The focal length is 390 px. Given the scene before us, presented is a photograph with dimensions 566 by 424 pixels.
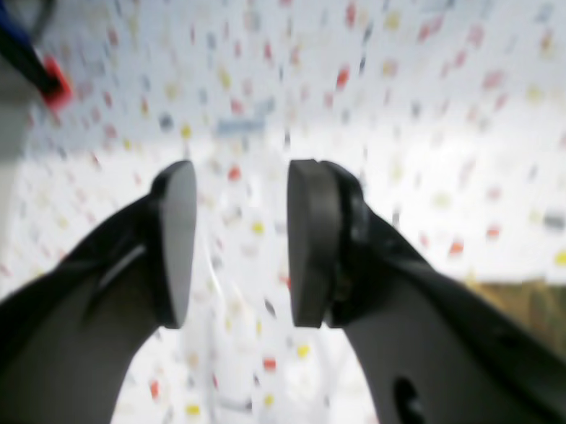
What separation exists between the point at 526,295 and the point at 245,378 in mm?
183

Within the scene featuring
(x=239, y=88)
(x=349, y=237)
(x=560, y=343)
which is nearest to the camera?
(x=349, y=237)

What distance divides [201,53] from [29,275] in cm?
24.8

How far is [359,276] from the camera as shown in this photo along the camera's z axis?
0.293 feet

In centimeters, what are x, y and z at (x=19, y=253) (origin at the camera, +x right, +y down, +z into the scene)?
(-23.7, 3.7, 33.5)

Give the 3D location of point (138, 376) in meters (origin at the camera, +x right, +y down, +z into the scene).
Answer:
(-0.110, 0.125, 0.289)

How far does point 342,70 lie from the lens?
310mm

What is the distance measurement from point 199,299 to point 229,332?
34mm

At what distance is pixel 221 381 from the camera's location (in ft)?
0.892

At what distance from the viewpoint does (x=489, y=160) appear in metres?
0.265

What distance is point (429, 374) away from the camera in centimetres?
6.7

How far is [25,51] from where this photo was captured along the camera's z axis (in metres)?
0.354

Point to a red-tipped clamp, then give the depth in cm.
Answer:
(58,96), 37.0 cm

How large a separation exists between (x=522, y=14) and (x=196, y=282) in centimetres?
30.2

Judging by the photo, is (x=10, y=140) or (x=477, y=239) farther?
(x=10, y=140)

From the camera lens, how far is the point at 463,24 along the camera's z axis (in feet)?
0.971

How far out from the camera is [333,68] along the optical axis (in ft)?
1.024
